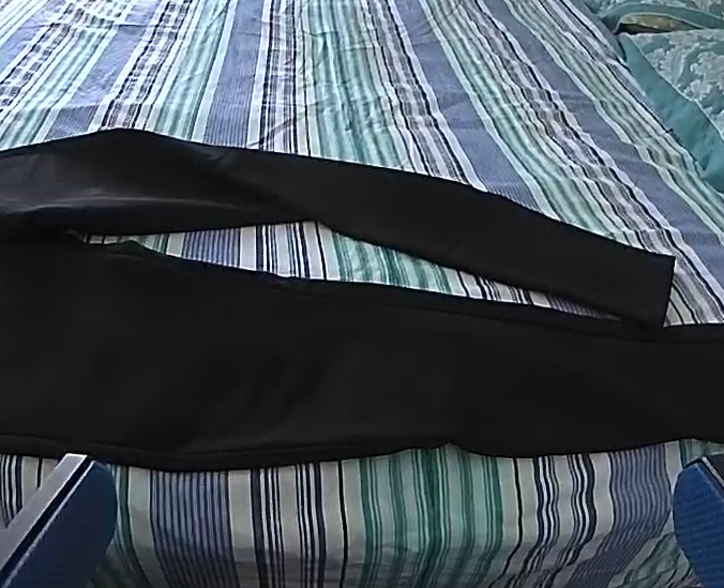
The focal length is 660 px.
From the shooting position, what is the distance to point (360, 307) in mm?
545

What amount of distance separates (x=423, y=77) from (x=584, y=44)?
1.456 feet

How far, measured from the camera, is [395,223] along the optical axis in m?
0.644

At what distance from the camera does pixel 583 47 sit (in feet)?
3.819

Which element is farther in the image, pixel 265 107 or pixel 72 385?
pixel 265 107

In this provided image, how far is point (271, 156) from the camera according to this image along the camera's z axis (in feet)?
2.258

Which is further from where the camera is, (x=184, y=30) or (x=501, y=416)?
(x=184, y=30)

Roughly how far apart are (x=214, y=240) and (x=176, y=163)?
0.123m

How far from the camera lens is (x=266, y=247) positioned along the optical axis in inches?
23.47

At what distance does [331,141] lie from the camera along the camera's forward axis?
0.764 m

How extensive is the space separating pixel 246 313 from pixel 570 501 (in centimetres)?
29.1

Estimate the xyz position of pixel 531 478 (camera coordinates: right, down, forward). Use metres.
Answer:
(0.121, 0.133, 0.449)

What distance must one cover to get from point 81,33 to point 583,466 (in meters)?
0.988

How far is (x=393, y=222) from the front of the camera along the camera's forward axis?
644 mm

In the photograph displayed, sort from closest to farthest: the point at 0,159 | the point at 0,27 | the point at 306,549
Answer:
the point at 306,549, the point at 0,159, the point at 0,27

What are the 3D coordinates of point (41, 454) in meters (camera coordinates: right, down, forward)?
(-0.221, 0.112, 0.406)

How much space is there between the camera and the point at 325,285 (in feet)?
1.839

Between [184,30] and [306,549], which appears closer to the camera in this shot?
[306,549]

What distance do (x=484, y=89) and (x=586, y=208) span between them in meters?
0.319

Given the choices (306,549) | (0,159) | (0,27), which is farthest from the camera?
(0,27)

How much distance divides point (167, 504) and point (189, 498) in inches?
0.61

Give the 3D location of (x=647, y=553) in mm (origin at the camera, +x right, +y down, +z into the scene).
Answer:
(232, 216, 475)

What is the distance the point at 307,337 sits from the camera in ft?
1.690
